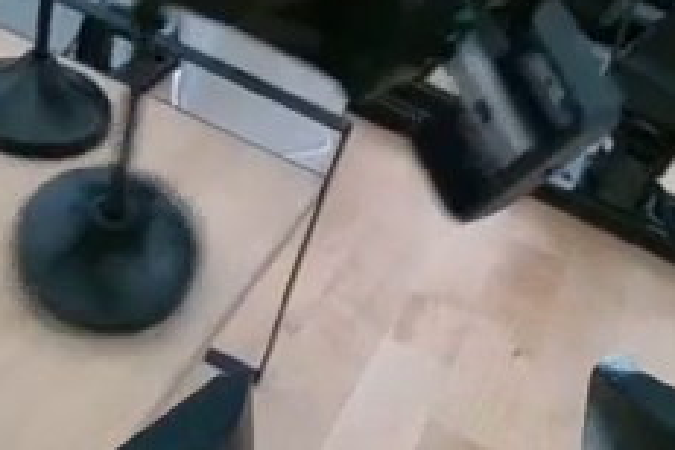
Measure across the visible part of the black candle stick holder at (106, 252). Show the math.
Real size ≈ 6.5 cm
Edges: (16, 251), (173, 195)
Size in pixels = √((173 - 16)² + (251 - 195)²) = 167 px
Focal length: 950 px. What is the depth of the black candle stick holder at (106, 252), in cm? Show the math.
Depth = focal length × real size / size in pixels = 950 × 6.5 / 167 = 37.0 cm
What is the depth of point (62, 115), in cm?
41.3
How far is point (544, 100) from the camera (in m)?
0.224
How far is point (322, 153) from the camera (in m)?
0.468
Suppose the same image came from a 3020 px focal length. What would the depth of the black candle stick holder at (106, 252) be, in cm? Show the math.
Depth = focal length × real size / size in pixels = 3020 × 6.5 / 167 = 117.5 cm
